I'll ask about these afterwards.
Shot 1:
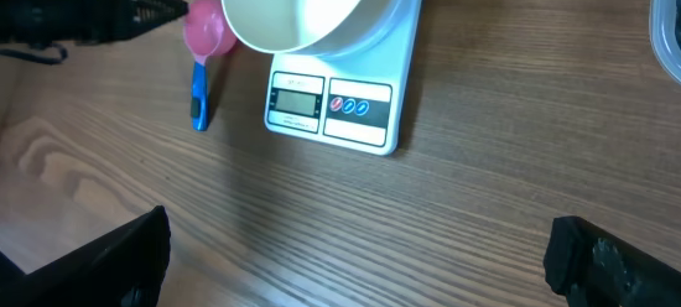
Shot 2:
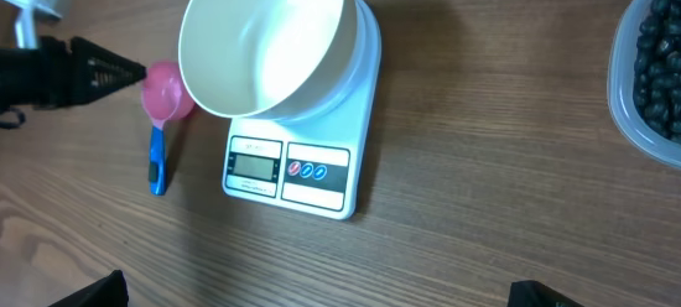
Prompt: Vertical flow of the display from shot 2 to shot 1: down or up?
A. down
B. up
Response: B

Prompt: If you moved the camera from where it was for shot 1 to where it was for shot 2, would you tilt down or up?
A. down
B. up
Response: B

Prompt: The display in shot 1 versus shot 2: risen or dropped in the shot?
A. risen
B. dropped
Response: A

